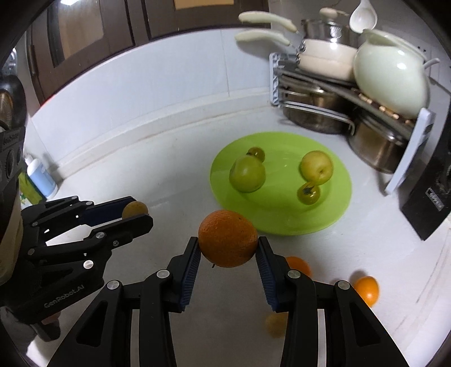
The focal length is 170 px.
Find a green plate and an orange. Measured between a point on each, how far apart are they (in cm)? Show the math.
Green plate: pixel (273, 208), depth: about 22.0 cm
Orange: pixel (227, 237), depth: about 9.7 cm
Offset in the image plane: about 5.9 cm
Depth offset = 22.0 - 9.7 = 12.3 cm
Distance = sqrt(offset in the image plane^2 + depth offset^2) = sqrt(5.9^2 + 12.3^2) = 13.6 cm
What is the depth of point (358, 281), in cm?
12.9
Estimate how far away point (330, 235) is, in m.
0.189
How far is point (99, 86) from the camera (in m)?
0.276
